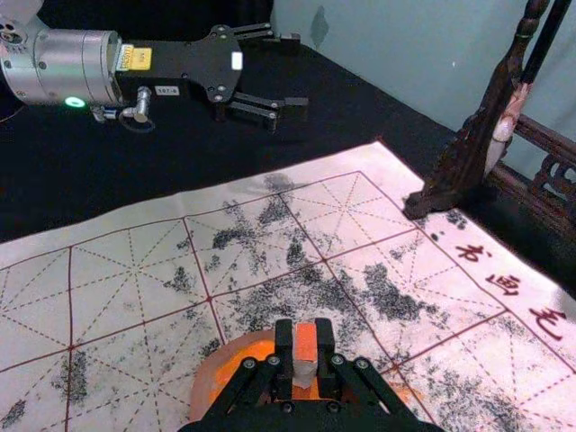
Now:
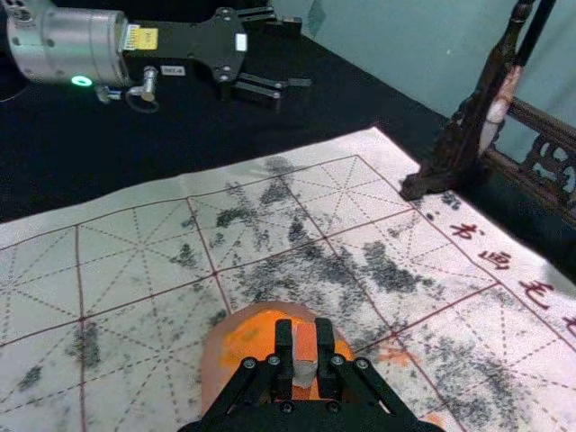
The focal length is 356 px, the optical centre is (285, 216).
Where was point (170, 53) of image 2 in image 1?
[164, 73]
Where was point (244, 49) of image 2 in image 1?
[239, 67]
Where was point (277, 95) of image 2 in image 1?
[273, 115]
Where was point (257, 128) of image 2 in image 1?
[258, 143]
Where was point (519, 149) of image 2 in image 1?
[528, 168]
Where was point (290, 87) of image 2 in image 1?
[286, 107]
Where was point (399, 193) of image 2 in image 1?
[402, 211]
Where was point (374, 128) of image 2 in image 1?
[377, 142]
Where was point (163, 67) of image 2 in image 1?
[157, 88]
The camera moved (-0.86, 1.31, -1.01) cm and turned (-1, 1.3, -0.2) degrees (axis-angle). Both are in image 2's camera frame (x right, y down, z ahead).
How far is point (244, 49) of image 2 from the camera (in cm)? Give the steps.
Match in image 1: (239, 67)
Lens distortion: small
Without the rotation = (239, 67) rotated by (1, -1.3, 0.2) degrees = (231, 59)
Disparity in x = 231 − 244 = -13 px
Pixels from centre = 231 − 285 = -54 px
Depth = (focal length × move right − pixels from centre × move ahead) / disparity = (356 × (-0.86) − (-54) × (-1.01)) / (-13) = (-306.16 − 54.54) / (-13) = -360.7 / (-13) = 27.7 cm
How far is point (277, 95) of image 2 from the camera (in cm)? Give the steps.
Match in image 1: (273, 115)
Lens distortion: small
Without the rotation = (273, 115) rotated by (1, -1.3, 0.2) degrees = (265, 108)
Disparity in y = 108 − 95 = 13 px
Pixels from centre = 108 − 216 = -108 px
Depth = (focal length × move down − pixels from centre × move ahead) / disparity = (356 × 1.31 − (-108) × (-1.01)) / 13 = (466.36 − 109.08) / 13 = 357.28 / 13 = 27.5 cm
